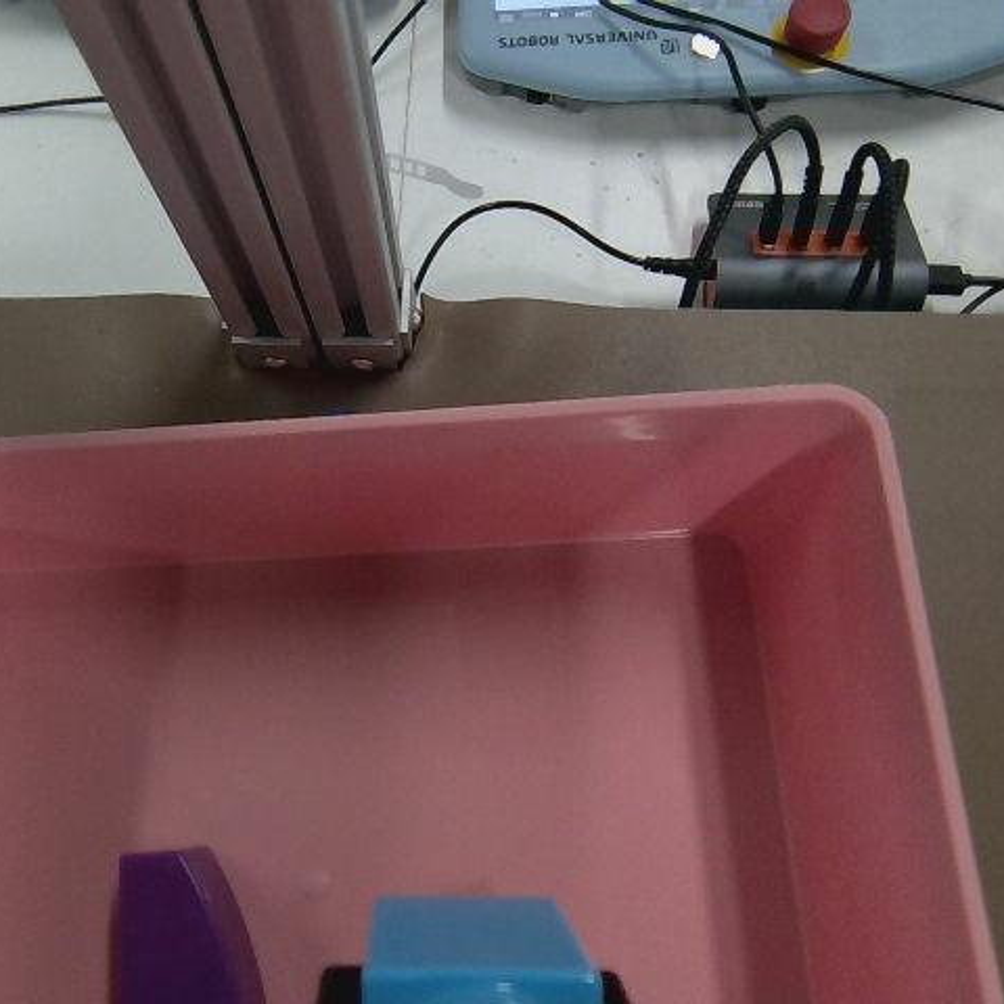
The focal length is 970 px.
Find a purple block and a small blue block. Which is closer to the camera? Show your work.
Purple block: at (187, 950), depth ≈ 28.2 cm
Small blue block: at (438, 950), depth ≈ 14.9 cm
Comparison: 14.9 < 28.2
Answer: small blue block
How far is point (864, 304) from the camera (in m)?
0.412
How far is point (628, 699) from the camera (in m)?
0.322
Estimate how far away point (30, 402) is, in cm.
38.0
